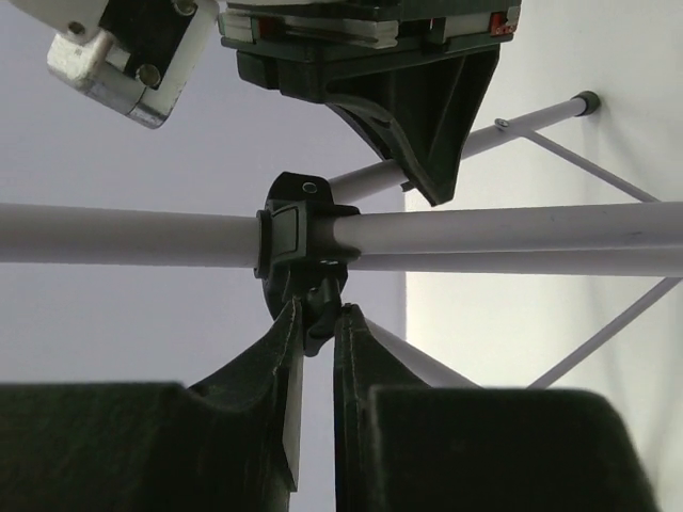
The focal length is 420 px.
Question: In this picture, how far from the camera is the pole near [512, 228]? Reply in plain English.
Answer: 4.7 inches or so.

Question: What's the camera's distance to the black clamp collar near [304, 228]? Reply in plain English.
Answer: 5.3 inches from the camera.

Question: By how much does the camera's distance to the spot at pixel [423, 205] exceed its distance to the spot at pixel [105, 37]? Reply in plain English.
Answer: I'd say 21.1 inches.

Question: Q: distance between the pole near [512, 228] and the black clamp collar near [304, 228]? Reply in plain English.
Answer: Approximately 2.5 inches.

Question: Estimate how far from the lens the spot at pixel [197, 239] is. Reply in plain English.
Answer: Its depth is about 5.3 inches.

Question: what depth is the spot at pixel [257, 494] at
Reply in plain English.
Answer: It's 2.7 inches away.

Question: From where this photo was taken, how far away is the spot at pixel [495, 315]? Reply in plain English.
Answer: I'd estimate 18.5 inches.

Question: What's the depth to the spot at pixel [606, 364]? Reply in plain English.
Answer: Depth: 13.2 inches.

